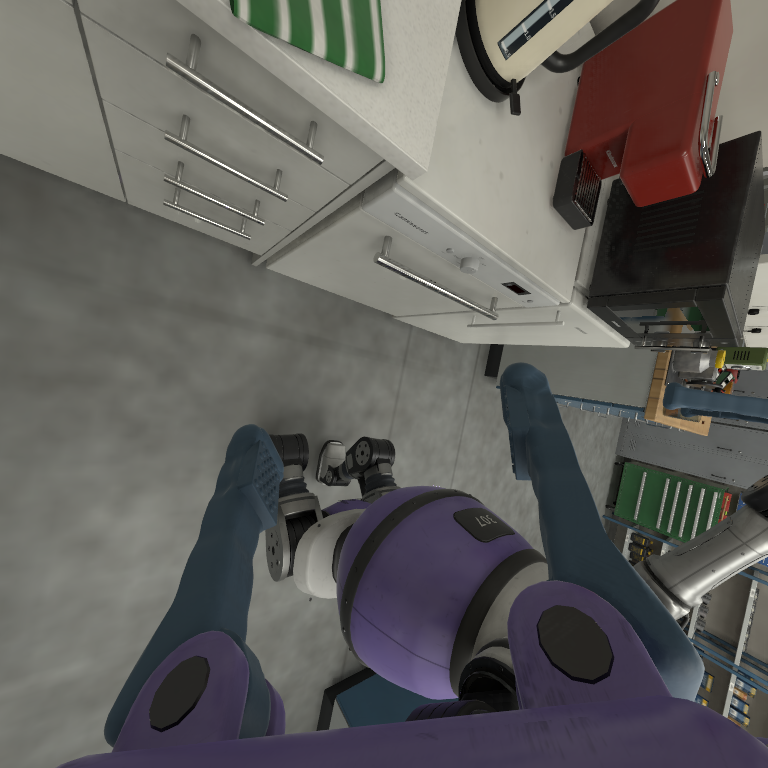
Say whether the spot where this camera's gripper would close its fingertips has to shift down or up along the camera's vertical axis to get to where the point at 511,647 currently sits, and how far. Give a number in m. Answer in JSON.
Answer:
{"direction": "down", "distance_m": 0.023}

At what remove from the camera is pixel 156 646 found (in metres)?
0.061

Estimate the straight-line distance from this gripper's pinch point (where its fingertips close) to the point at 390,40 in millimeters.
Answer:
450

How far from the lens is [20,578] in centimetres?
86.0

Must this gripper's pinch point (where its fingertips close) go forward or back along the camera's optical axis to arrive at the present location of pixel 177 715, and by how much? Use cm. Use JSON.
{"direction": "back", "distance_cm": 8.7}

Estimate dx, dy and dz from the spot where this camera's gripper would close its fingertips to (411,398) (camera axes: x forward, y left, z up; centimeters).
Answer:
(152.9, -15.2, -6.3)

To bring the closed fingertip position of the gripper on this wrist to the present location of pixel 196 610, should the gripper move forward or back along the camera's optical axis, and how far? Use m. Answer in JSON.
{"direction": "back", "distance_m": 0.069}

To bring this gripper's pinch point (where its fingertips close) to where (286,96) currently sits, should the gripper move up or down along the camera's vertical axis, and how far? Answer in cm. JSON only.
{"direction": "up", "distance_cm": 36.8}

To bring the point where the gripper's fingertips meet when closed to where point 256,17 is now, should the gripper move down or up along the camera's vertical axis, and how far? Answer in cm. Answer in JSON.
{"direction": "up", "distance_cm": 32.5}

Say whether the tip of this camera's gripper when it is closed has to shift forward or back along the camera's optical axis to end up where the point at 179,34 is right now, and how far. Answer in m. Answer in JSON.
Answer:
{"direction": "forward", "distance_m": 0.184}

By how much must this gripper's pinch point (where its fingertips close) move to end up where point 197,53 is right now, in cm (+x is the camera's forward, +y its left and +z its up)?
(18.5, 19.8, 36.7)

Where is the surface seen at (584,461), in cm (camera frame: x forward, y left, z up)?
(331.5, -220.7, -85.3)

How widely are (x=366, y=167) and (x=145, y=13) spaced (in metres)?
0.271

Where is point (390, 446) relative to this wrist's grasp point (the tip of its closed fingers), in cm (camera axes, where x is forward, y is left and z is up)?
(102.1, -2.5, -22.3)

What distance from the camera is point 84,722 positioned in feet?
3.252

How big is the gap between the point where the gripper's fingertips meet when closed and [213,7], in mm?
378

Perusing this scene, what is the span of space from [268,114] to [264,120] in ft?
0.194

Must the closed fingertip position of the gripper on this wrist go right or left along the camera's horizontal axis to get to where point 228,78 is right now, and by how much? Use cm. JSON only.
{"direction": "left", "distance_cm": 18.6}

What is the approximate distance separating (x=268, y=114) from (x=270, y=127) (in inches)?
2.33

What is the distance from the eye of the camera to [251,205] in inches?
25.96
